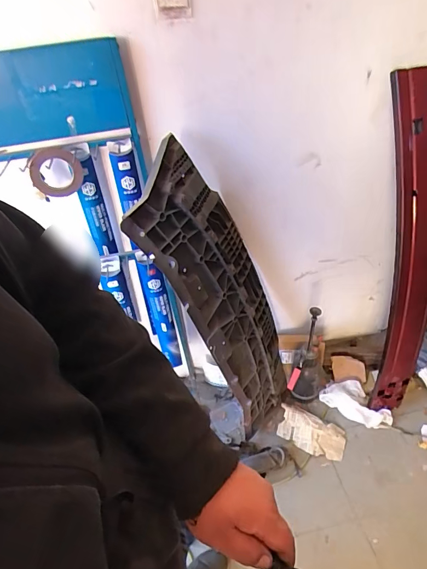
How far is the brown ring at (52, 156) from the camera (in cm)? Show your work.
Edges: (29, 172), (83, 172)
Physical size ≈ 13.6 cm
Apparent size = 83 − 29 = 54 px
Focal length ≈ 380 px
Depth = focal length × physical size / apparent size = 380 × 13.6 / 54 = 95.7 cm
